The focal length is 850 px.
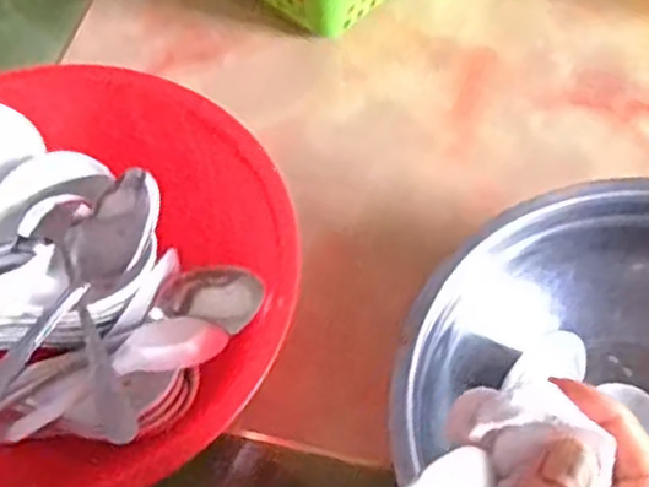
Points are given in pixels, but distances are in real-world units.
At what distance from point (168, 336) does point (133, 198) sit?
0.233ft

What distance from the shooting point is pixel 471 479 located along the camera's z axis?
250mm

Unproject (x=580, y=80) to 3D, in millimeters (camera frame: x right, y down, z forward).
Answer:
(171, -109, 578)

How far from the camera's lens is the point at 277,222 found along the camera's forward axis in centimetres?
42.8

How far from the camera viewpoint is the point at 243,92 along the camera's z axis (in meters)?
0.572

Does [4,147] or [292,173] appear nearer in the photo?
[4,147]

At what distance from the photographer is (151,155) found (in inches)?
18.54

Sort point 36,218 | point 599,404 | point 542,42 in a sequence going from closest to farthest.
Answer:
point 599,404 → point 36,218 → point 542,42

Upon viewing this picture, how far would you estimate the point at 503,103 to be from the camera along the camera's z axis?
573 millimetres

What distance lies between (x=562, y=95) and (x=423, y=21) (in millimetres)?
113

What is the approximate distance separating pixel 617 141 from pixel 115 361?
344 mm

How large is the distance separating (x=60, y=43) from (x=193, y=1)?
0.099m

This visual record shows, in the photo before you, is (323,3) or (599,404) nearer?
(599,404)

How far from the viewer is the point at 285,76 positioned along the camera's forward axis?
1.919 ft

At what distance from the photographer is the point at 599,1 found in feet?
2.062

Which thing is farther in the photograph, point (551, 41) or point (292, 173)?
point (551, 41)

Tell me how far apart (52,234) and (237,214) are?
103mm

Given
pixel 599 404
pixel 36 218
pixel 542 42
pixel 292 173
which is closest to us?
pixel 599 404

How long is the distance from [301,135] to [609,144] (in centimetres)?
19.7

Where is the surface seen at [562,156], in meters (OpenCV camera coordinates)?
(0.151, -0.055, 0.548)

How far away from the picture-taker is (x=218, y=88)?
0.575 meters

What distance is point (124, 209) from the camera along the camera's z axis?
0.426 meters

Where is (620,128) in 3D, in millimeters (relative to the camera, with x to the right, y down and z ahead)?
(191, -74, 557)
